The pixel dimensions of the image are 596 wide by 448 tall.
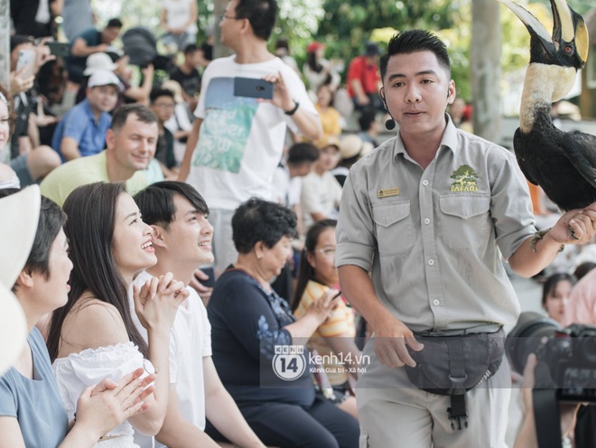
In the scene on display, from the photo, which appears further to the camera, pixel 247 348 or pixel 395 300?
pixel 247 348

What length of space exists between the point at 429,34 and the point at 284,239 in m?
1.82

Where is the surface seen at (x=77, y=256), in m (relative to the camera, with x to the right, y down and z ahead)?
(-0.77, 0.11, 2.92)

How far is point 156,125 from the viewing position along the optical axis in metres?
4.91

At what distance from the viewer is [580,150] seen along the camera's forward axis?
2.51 m

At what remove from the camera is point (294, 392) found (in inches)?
162

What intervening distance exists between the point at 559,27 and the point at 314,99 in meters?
8.35

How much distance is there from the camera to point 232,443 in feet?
12.1

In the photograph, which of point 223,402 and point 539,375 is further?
point 223,402

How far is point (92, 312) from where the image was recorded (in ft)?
8.99

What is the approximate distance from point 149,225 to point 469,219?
138 cm

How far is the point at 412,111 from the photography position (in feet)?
9.26

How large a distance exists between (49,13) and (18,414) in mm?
6233

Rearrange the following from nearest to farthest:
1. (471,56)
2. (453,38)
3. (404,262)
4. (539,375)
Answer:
(539,375), (404,262), (471,56), (453,38)

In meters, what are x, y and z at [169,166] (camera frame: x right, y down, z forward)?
(-1.18, -0.52, 7.67)

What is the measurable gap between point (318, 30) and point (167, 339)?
15.5m

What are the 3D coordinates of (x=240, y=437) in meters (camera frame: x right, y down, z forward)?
(-0.25, 0.92, 3.61)

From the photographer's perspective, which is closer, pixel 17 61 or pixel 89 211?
pixel 89 211

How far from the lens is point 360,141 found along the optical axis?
931cm

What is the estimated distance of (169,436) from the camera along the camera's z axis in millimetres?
3164

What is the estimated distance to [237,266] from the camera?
14.2ft

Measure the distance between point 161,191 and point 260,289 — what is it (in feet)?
2.80

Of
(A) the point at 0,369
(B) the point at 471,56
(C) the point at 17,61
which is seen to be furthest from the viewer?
(B) the point at 471,56
